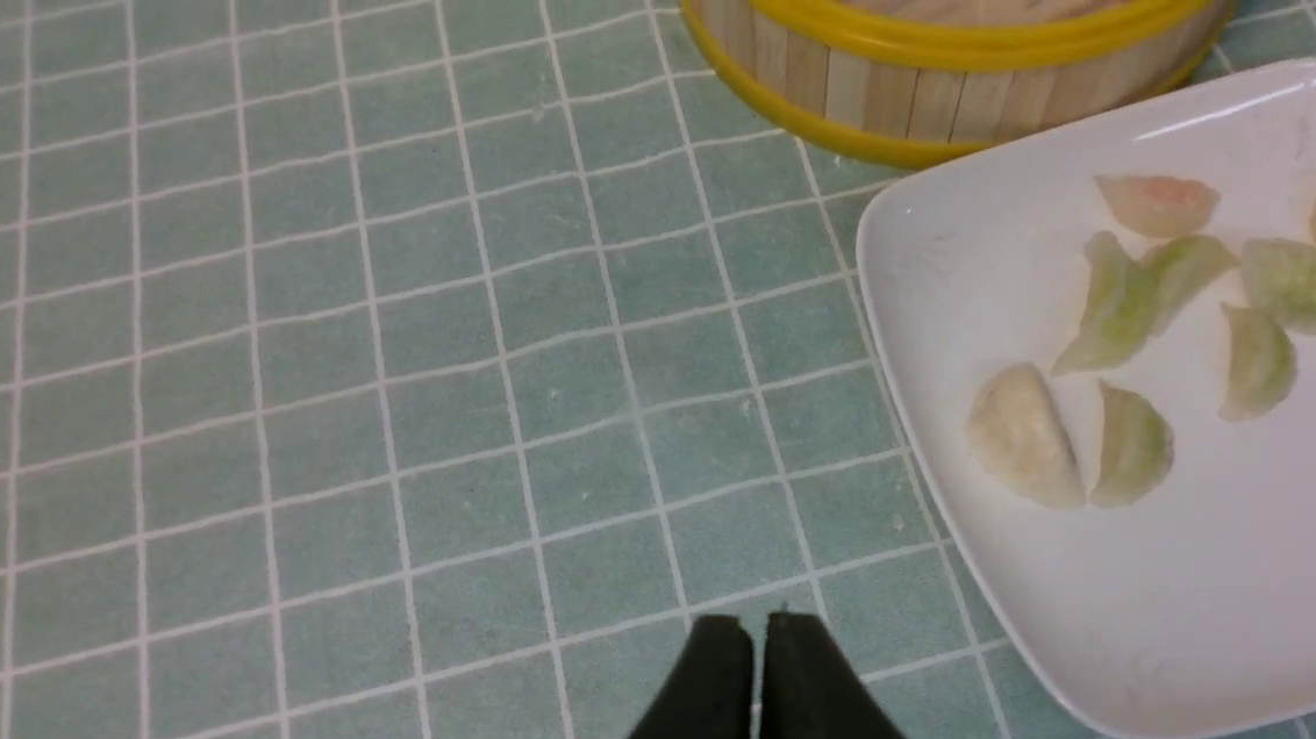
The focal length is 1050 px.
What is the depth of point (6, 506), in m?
0.401
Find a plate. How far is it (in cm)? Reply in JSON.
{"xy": [1207, 629], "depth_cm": 36.2}
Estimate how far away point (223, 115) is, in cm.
47.4
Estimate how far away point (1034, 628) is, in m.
0.356
